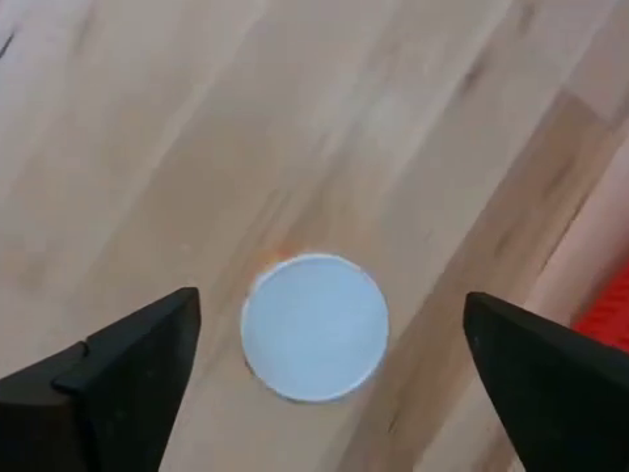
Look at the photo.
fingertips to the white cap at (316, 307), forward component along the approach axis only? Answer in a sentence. The gripper's remaining advance to be level with the white cap at (316, 307) is 1.6 cm.
